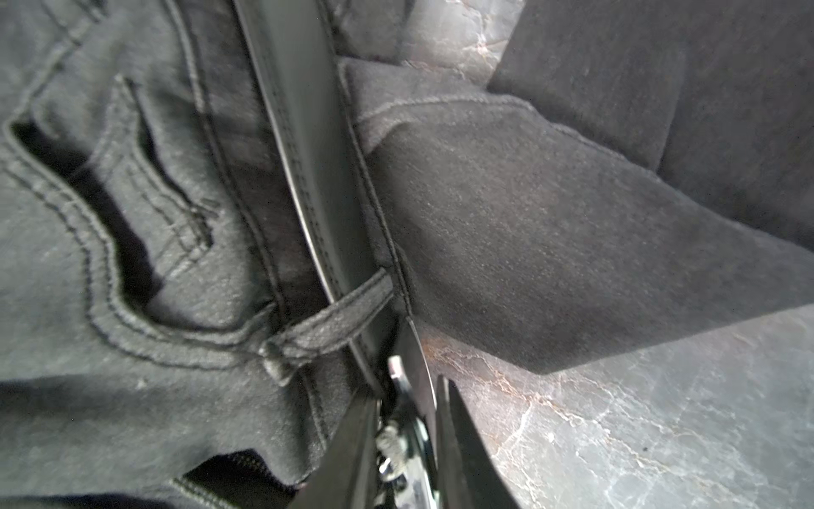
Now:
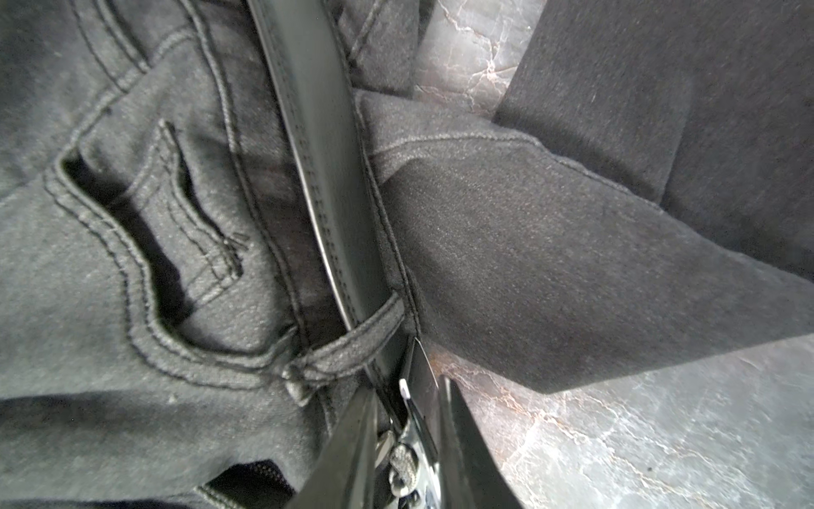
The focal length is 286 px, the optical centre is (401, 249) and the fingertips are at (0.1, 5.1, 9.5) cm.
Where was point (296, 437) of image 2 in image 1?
[278, 422]
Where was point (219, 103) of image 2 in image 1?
[183, 55]
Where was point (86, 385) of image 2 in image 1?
[40, 369]
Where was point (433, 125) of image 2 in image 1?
[421, 89]
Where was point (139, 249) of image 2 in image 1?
[103, 224]
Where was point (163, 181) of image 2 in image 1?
[125, 145]
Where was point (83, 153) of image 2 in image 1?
[36, 116]
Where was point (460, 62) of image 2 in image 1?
[450, 36]
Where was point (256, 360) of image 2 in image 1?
[228, 337]
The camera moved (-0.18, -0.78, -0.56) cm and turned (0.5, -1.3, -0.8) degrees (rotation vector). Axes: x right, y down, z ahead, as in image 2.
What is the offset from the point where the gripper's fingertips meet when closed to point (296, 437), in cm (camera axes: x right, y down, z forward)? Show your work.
In image 1: (278, 422)
Lens distortion: small, but non-square pixels can throw off triangulation
Depth by eye: about 10.0 cm
Right of the camera: about -3.7 cm
Down from the camera: about 6.1 cm
Offset = (right, down, depth) - fingertips = (-3.7, 6.1, 10.0) - (0.1, 5.1, 9.5) = (-3.8, 1.0, 0.5) cm
Between the fingers? maybe
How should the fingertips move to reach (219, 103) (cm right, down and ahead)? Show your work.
In image 1: (183, 55)
Lens distortion: small
Corrected for the turn = (183, 55) rotated by (-0.5, 1.3, 0.8) degrees = (197, 59)
Parallax in y = 59 - 103 = -44 px
Pixels from centre = 59 - 249 = -190 px
Depth = (focal length * move down - pixels from centre * move ahead) / parallax = (286 * (-0.78) - (-190) * (-0.56)) / (-44) = (-223.08 - 106.4) / (-44) = -329.48 / (-44) = 7.5 cm
Right of the camera: about -4.8 cm
Down from the camera: about -3.6 cm
Offset = (right, down, depth) - fingertips = (-4.8, -3.6, 7.5) - (0.1, 5.1, 9.5) = (-4.9, -8.7, -2.0) cm
Between the fingers? no
